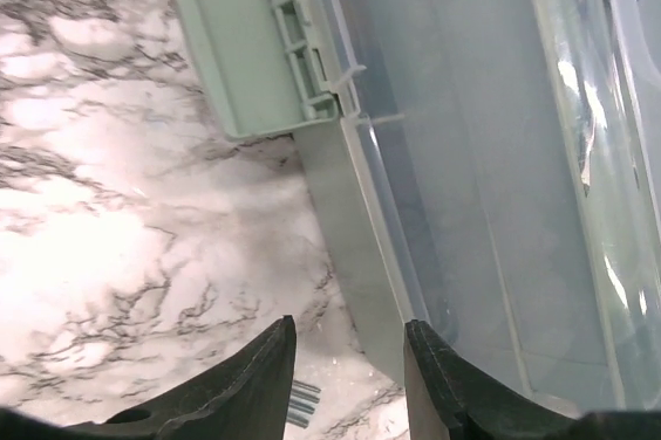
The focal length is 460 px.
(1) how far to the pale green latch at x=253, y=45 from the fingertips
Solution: The distance separating the pale green latch at x=253, y=45 from the fingertips is 0.137 m.
